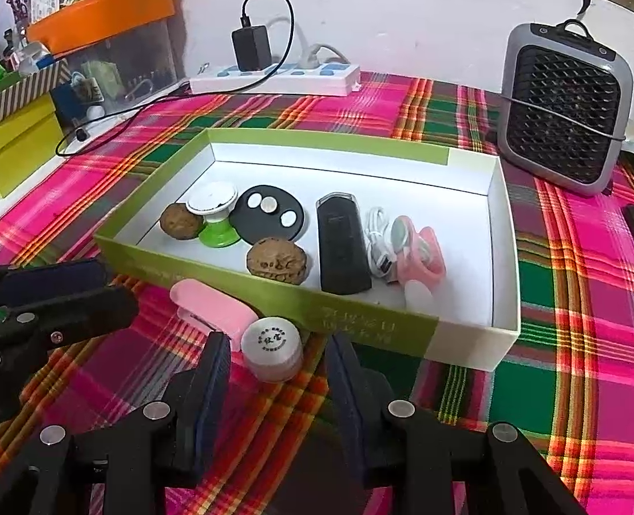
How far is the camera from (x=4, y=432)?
12.5cm

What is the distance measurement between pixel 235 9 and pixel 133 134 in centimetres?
29.7

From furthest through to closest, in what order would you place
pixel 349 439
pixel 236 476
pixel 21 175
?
pixel 21 175, pixel 236 476, pixel 349 439

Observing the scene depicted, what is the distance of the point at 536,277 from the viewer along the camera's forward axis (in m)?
0.191

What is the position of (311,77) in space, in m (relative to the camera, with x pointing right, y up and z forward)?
(-0.002, 0.230, 0.410)

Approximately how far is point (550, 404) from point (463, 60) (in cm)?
46.7

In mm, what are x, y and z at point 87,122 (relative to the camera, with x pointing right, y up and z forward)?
(-365, 221, 450)

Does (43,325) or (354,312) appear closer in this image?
(43,325)

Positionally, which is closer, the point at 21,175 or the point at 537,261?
the point at 537,261

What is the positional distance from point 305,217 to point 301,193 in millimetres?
29

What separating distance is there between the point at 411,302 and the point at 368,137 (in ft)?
0.455

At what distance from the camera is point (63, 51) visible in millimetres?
396

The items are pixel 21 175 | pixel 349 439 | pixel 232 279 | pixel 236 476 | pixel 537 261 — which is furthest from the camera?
pixel 21 175

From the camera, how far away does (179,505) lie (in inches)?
4.49

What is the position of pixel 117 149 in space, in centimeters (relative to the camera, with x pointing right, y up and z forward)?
(-24.1, 13.4, 36.6)

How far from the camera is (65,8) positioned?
32.8cm

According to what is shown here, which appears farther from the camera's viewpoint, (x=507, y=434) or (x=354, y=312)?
(x=354, y=312)

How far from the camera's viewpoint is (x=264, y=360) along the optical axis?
0.479ft

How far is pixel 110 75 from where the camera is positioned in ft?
1.448

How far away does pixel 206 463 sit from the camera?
70 millimetres

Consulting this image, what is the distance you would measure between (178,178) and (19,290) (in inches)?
6.53

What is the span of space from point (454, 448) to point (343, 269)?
0.118 metres

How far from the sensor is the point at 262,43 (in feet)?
1.430
